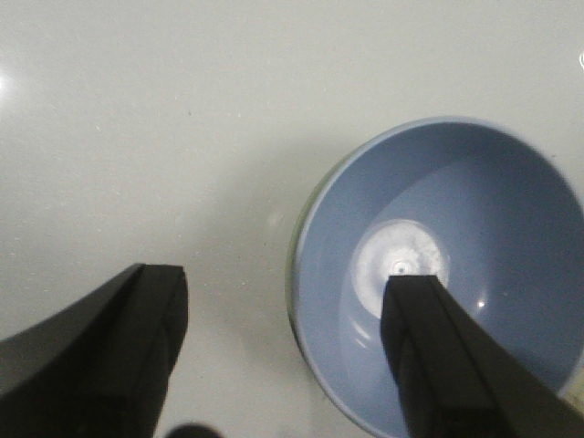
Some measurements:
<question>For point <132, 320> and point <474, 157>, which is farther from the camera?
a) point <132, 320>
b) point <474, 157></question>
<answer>b) point <474, 157></answer>
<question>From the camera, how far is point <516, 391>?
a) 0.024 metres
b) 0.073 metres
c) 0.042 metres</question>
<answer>b) 0.073 metres</answer>
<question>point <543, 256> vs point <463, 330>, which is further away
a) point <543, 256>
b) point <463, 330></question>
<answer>a) point <543, 256></answer>
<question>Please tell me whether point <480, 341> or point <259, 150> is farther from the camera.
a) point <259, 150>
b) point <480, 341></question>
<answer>a) point <259, 150></answer>
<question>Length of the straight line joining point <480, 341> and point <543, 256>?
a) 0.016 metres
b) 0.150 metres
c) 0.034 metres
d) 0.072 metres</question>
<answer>b) 0.150 metres</answer>
